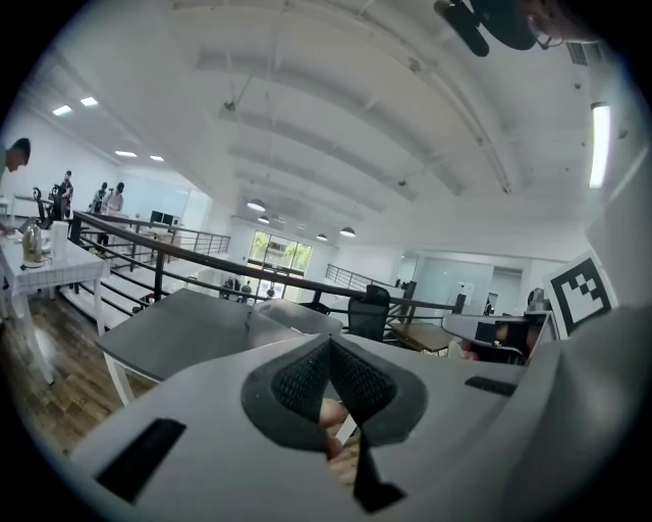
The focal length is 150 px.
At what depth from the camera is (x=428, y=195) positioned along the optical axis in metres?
3.558

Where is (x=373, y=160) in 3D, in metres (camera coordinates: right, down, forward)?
(1.047, -2.254, 3.108)

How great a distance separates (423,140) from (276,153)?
3585 millimetres

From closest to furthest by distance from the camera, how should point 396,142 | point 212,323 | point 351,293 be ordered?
point 212,323
point 351,293
point 396,142

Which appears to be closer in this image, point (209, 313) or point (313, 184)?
point (209, 313)

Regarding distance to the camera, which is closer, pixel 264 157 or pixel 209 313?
pixel 209 313

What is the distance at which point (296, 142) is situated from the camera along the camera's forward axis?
2882 mm

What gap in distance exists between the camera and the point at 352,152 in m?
3.046

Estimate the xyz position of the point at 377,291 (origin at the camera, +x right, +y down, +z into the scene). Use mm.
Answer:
(436, 285, 1299)

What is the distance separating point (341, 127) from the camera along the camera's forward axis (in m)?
2.395

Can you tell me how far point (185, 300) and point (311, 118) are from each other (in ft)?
11.055

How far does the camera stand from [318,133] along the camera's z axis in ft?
8.846

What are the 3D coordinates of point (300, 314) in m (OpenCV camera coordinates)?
(-0.140, 0.283, 0.746)

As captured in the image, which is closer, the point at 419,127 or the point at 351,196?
the point at 419,127

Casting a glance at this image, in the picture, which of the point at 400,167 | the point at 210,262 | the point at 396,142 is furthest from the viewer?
the point at 400,167

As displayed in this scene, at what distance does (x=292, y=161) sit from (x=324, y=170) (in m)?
0.959

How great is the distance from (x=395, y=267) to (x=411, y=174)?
291.8 centimetres

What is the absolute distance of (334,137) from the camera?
270.5cm

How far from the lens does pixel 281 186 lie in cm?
522.2

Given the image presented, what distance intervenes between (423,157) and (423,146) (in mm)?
237

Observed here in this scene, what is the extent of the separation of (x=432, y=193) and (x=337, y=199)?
318.1cm

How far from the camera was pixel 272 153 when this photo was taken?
368.9cm

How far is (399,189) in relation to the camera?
3833 mm
